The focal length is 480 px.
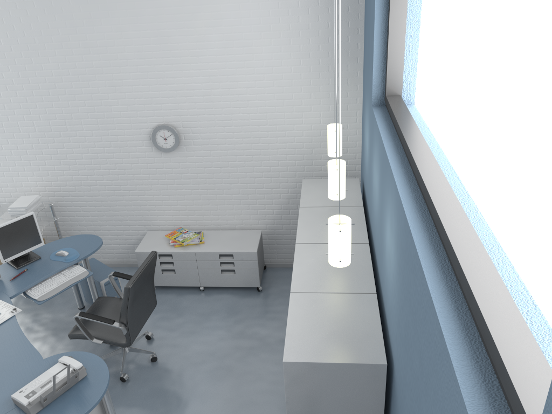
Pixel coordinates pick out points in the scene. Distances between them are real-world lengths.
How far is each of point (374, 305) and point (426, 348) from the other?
4.00 feet

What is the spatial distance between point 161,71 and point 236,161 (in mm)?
1091

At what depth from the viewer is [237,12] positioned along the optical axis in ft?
13.4

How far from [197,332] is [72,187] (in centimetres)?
208

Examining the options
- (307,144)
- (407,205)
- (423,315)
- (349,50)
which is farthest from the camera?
(307,144)

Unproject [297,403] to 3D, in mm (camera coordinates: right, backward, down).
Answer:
(117, -2560, 1052)

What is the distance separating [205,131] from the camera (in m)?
4.61

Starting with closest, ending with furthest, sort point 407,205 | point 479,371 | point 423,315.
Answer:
point 479,371 < point 423,315 < point 407,205

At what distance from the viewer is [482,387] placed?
3.83 ft

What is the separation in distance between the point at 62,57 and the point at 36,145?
99cm

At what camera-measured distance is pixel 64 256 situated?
4.22 meters

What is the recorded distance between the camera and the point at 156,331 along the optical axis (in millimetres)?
4409

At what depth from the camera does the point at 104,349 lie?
13.9 feet

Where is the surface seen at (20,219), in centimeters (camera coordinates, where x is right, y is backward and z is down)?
(-215, -402, 10)

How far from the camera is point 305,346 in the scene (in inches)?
99.0

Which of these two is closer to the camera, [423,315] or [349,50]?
[423,315]

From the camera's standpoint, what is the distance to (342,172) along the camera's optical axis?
10.3ft

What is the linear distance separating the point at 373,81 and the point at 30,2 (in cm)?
311

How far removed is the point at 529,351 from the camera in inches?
44.8

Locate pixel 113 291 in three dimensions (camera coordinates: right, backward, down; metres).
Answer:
(-1.55, -4.55, 0.80)

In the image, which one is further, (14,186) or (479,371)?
(14,186)

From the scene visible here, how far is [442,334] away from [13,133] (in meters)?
4.79

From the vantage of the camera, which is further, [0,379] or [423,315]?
[0,379]
